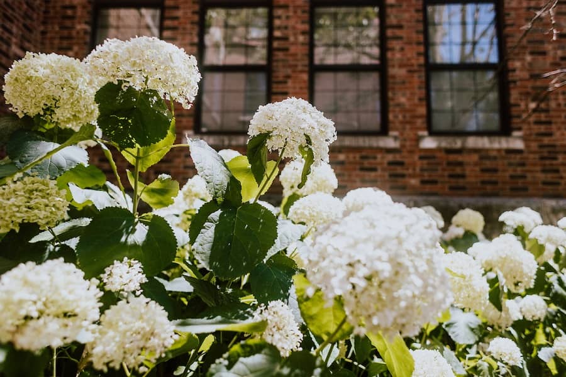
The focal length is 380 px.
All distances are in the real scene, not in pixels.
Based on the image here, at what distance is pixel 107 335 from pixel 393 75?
5302 millimetres

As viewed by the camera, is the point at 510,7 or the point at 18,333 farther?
the point at 510,7

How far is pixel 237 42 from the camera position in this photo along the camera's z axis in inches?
225

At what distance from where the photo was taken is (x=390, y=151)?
17.0 feet

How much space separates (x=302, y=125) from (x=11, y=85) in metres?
1.00

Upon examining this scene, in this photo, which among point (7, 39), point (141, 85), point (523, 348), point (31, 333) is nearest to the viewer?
point (31, 333)

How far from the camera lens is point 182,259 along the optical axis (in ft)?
4.83

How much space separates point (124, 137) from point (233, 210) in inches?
14.7

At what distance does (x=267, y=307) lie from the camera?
963 mm

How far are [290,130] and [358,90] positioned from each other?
470 cm

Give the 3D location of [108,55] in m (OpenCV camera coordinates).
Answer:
(-0.52, -0.40, 1.14)

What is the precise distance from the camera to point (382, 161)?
17.0 feet

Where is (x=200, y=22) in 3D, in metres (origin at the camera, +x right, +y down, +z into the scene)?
(-1.21, -2.45, 5.59)

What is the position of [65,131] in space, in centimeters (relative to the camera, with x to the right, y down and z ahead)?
(-81, -21, 141)

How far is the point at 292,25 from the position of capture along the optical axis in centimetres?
541

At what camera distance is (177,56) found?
1.17 m

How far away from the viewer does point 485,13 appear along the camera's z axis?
5559 millimetres

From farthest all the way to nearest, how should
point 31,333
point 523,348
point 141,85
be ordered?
point 523,348 > point 141,85 > point 31,333

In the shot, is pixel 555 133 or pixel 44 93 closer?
pixel 44 93

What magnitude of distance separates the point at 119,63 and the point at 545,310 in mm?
2086

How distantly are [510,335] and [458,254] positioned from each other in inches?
19.6

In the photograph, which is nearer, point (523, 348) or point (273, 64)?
point (523, 348)

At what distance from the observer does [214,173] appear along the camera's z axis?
1.09m
